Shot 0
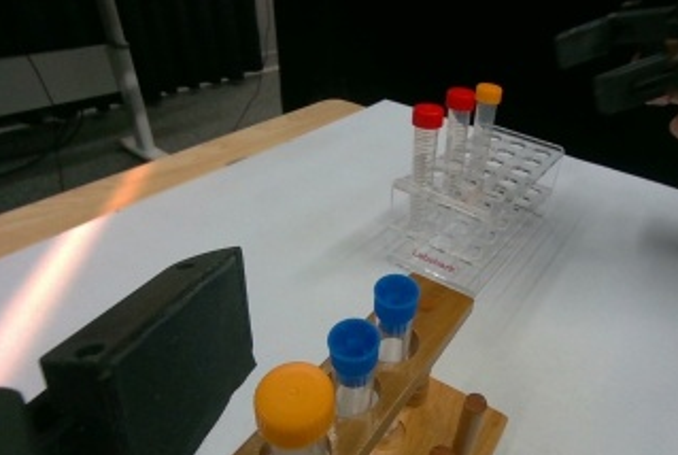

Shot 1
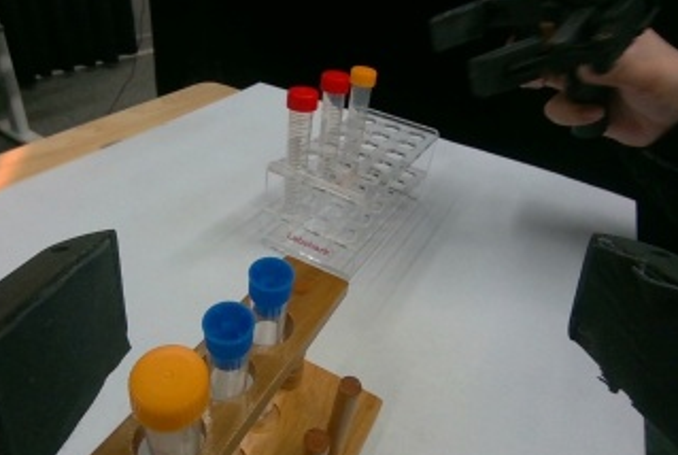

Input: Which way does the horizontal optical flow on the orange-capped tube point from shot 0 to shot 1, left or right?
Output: left
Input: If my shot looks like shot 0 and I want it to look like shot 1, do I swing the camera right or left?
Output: right
